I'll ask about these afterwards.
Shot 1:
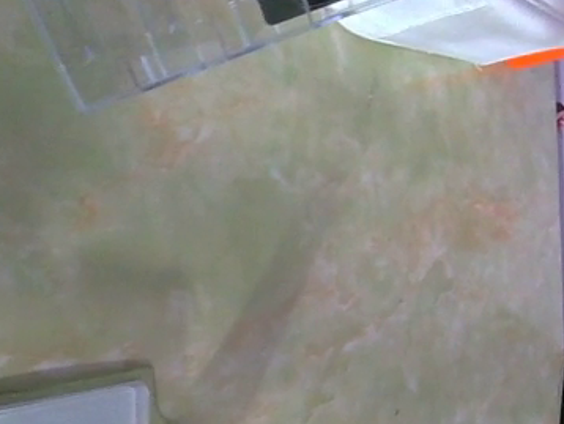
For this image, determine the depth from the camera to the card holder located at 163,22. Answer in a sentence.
I'd estimate 10.9 inches.
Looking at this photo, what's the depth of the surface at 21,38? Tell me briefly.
Roughly 9.1 inches.
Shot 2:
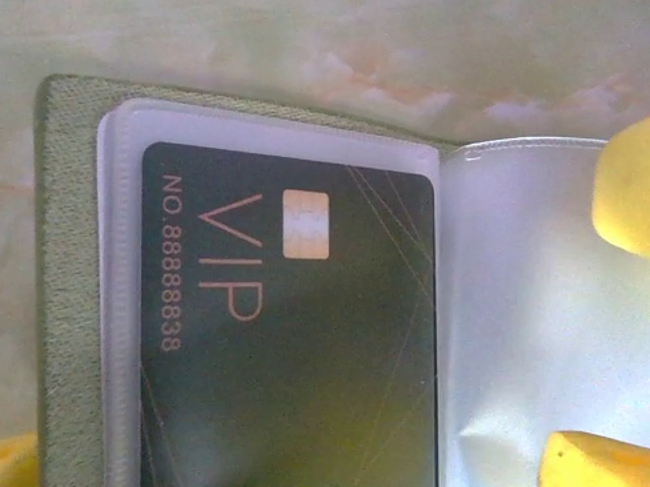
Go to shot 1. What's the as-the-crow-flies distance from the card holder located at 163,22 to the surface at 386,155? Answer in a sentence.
I get 6.9 inches.
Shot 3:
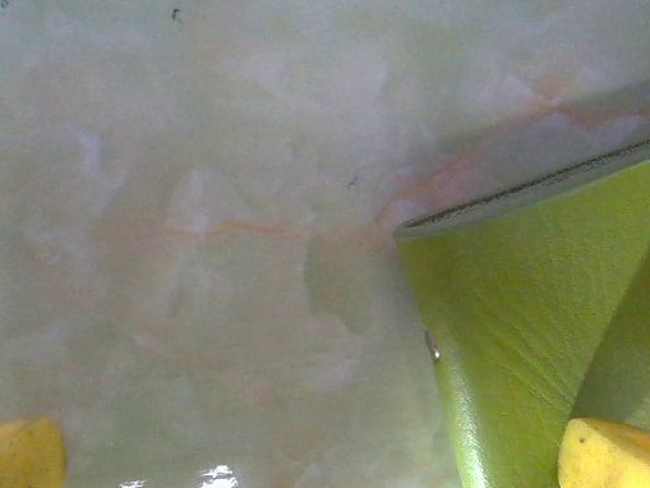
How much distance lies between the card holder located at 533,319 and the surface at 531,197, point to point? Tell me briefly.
About 0.8 inches.
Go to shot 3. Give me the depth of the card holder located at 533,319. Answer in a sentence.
It's about 3.5 inches away.
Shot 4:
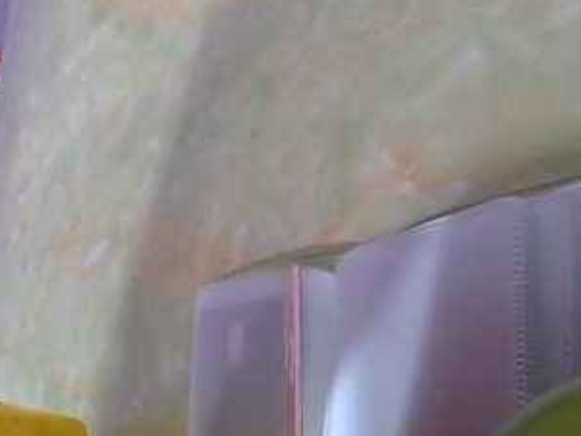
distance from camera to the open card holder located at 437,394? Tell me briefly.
4.6 inches, roughly.
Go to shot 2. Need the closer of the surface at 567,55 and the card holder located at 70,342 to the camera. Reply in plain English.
The card holder located at 70,342, by the look of it.
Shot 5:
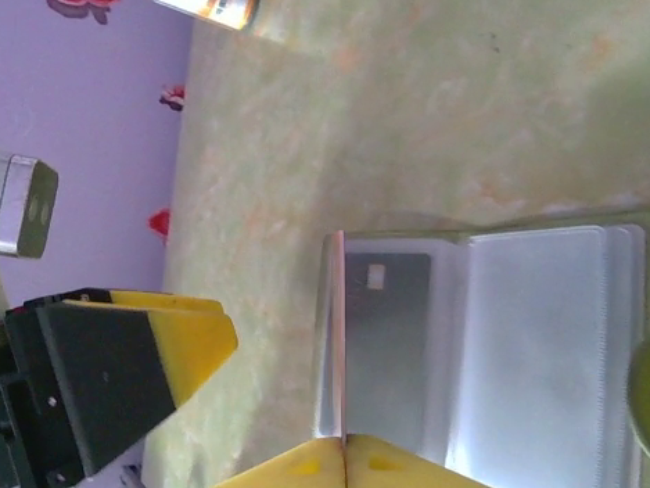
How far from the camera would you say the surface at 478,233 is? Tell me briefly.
Estimated at 8.9 inches.
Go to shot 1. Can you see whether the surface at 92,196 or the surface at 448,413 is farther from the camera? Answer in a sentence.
The surface at 448,413 is deeper.
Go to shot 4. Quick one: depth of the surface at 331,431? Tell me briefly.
Somewhere near 5.7 inches.
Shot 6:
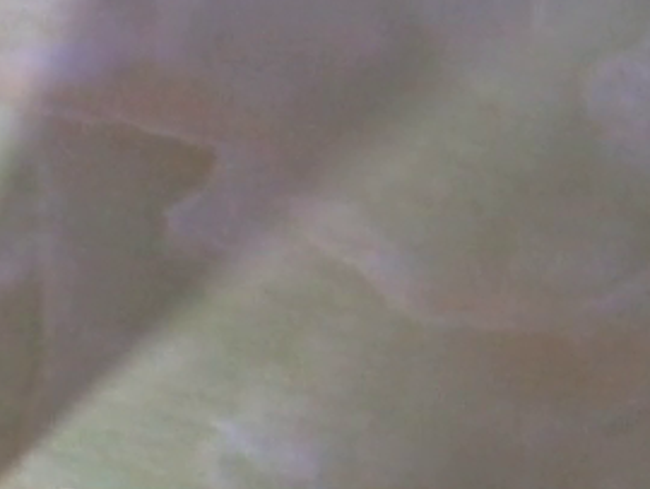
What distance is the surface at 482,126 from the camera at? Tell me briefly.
3.4 inches or so.
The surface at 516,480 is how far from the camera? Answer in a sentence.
It's roughly 3.7 inches from the lens.
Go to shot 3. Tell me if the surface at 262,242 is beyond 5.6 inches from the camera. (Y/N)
N.
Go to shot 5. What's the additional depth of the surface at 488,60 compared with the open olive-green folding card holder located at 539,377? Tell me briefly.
Something like 2.2 inches.
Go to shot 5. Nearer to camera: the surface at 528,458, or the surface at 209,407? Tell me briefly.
The surface at 528,458, I think.
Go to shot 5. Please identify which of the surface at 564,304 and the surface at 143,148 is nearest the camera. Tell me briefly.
Looks like the surface at 564,304.
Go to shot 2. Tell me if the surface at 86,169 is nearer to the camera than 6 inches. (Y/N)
Y.
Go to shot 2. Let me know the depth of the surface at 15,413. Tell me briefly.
About 3.6 inches from the camera.
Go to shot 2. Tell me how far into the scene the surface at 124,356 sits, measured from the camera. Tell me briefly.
2.8 inches.
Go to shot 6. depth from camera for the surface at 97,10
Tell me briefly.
Estimated at 3.4 inches.
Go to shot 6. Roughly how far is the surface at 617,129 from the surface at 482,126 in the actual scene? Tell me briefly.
0.5 inches or so.
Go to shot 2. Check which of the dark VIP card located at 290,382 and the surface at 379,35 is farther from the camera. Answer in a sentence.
The surface at 379,35 sits farther back.
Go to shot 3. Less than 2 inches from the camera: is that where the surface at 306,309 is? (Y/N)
N.
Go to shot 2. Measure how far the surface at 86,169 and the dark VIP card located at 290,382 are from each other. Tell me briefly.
Close to 1.7 inches.
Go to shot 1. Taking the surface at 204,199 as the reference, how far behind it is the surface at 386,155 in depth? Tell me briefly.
Close to 4.5 inches.
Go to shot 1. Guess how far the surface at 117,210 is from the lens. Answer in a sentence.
The surface at 117,210 sits about 9.9 inches away.
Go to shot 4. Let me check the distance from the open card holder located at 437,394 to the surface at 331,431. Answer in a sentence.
It comes to 1.3 inches.
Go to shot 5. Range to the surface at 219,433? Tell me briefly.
Roughly 17.1 inches from the viewpoint.
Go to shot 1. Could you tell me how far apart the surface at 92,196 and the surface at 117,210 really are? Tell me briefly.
Approximately 0.5 inches.
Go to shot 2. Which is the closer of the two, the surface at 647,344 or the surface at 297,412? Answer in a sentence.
The surface at 297,412 is closest.
